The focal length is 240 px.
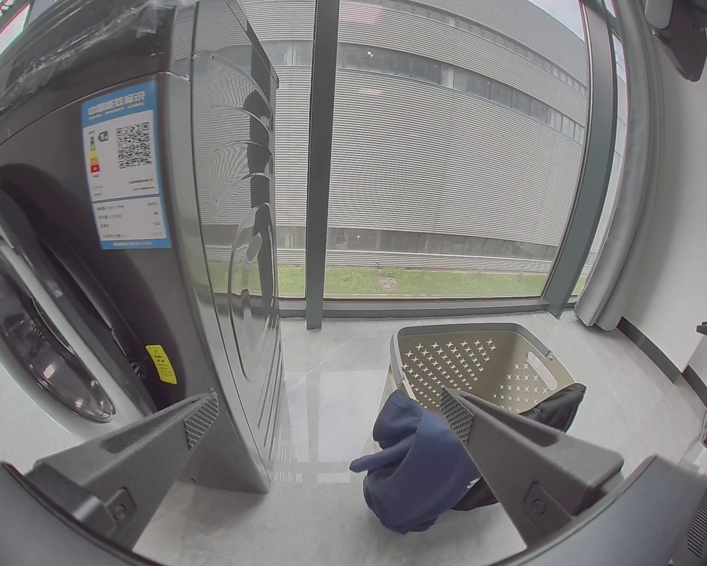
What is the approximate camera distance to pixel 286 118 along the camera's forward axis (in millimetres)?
694

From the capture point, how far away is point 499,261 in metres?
1.186

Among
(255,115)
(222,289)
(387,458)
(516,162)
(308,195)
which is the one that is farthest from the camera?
(516,162)

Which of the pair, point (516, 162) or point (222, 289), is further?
point (516, 162)

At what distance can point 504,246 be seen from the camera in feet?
3.763

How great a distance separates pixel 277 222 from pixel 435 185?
0.664 metres

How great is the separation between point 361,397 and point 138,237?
0.738 metres

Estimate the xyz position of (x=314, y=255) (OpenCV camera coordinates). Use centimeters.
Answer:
(-13.6, -9.7, 82.5)

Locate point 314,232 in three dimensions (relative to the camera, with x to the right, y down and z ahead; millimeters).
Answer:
(-129, -172, 785)

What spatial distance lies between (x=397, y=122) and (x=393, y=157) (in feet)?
0.456

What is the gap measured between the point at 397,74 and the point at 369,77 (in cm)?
10.8

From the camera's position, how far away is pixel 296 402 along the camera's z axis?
26.37 inches

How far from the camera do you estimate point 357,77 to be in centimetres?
69.0

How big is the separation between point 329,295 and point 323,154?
2.071 ft

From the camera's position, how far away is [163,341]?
0.548 feet

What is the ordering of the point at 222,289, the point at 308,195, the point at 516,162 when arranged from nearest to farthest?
1. the point at 222,289
2. the point at 308,195
3. the point at 516,162

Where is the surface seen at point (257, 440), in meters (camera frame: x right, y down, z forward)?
(-0.154, 0.269, 0.337)

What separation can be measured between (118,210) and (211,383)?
0.578 ft

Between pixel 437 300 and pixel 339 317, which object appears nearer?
pixel 339 317

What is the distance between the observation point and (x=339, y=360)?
0.854 meters

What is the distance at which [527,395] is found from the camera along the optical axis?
1.604 ft

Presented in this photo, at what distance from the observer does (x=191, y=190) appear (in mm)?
136

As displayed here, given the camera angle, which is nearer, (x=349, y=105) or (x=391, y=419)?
(x=391, y=419)
